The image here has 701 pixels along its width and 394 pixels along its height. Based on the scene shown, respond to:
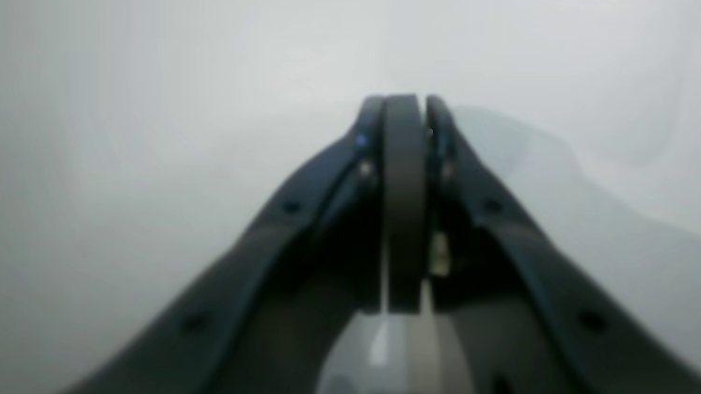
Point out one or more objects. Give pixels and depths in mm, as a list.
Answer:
- table (70, 45): 161 mm

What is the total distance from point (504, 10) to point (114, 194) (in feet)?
0.400

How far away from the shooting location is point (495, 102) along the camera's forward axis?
11.0cm

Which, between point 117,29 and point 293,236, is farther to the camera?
point 117,29

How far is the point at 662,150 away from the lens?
9.8 centimetres

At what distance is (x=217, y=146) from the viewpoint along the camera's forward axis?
14.2 cm

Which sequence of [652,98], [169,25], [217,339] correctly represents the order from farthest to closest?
[169,25] > [652,98] > [217,339]

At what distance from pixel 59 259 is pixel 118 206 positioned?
0.029 m

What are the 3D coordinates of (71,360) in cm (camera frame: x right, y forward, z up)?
(-8.5, 17.1, -5.0)

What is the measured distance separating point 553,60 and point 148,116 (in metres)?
0.112

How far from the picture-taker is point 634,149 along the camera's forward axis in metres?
0.100

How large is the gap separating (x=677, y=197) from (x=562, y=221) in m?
0.023

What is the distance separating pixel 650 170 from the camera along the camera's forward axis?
9.9 centimetres

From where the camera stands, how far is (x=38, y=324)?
0.176m

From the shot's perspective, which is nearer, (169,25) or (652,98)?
(652,98)

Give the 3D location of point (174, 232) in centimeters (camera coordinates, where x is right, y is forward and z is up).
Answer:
(-4.9, 15.1, -1.0)

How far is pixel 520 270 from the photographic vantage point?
69 millimetres

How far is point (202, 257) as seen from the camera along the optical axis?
147 mm
